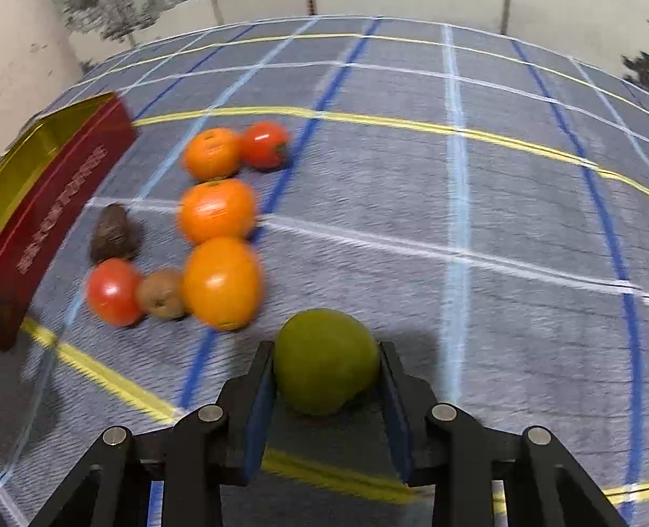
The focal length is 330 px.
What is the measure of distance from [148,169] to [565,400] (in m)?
0.30

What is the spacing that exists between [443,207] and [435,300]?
0.06 metres

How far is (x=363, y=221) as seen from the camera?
0.17m

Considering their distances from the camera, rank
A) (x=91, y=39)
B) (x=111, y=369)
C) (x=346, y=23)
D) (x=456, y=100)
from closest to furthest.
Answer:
(x=111, y=369), (x=456, y=100), (x=346, y=23), (x=91, y=39)

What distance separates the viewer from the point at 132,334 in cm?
14.5

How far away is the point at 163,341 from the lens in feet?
0.46

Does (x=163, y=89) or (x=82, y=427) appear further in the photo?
(x=163, y=89)

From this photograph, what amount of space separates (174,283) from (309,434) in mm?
86

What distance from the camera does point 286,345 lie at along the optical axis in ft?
0.34

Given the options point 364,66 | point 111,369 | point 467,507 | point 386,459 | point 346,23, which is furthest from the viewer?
point 346,23

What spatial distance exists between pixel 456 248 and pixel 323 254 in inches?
2.64

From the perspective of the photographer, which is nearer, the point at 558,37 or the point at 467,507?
the point at 467,507

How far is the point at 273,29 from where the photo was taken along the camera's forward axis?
0.41m

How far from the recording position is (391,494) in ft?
0.32

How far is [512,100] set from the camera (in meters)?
0.24

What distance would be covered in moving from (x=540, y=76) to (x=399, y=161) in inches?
10.48

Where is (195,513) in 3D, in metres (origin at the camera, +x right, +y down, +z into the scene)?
(-0.024, 0.047, 0.045)

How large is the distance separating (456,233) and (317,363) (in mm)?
104

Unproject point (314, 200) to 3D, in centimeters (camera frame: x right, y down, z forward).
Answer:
(-0.6, -3.5, 18.2)

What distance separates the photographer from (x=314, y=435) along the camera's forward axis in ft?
0.37

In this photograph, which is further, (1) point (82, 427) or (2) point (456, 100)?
(2) point (456, 100)

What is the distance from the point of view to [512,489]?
5.7cm

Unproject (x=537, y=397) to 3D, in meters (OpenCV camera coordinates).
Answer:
(0.090, 0.056, 0.109)
